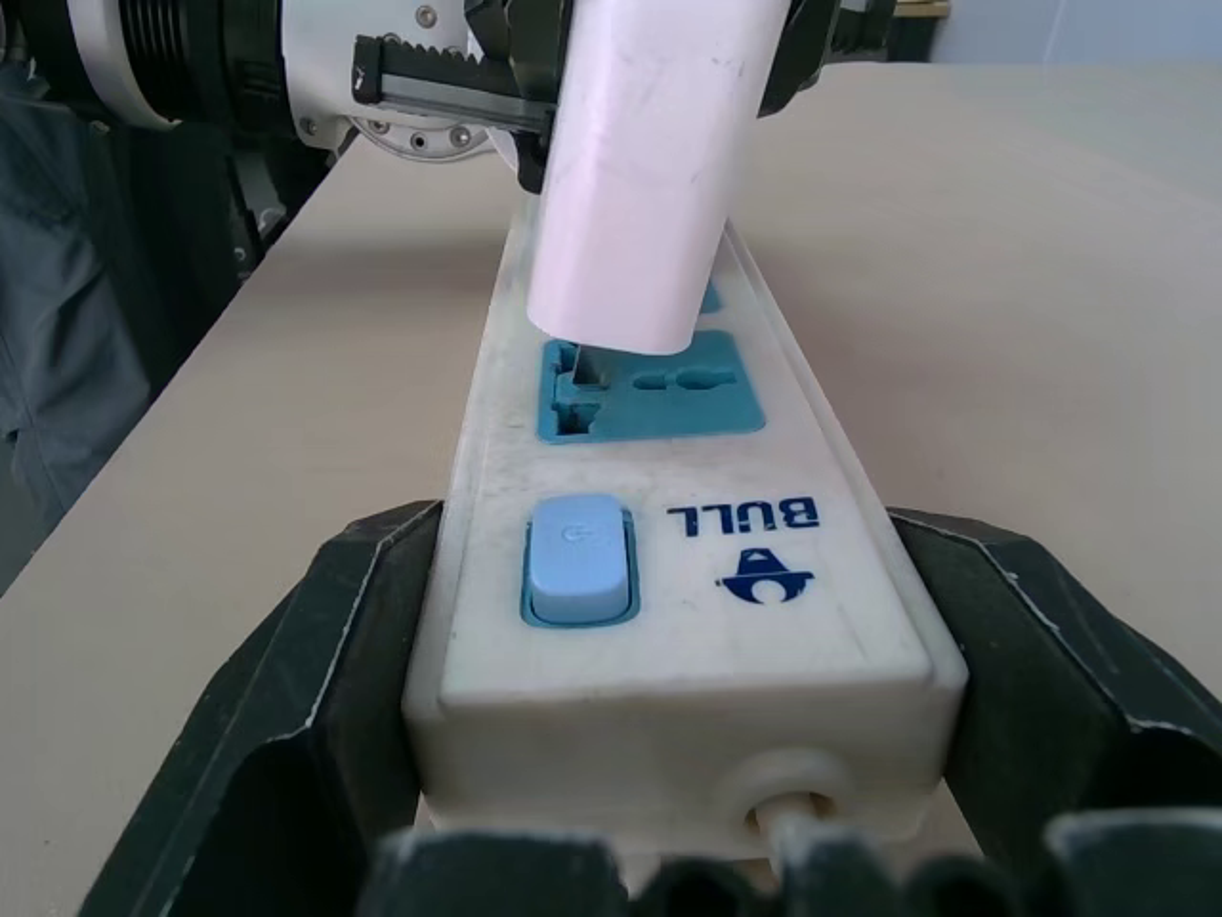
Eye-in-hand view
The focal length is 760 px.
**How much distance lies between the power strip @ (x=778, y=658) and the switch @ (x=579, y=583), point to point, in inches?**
0.8 in

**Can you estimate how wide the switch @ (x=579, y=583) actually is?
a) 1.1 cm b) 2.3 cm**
a

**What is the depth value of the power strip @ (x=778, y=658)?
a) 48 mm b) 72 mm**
b

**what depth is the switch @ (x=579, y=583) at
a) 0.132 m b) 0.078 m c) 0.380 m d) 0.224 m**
b

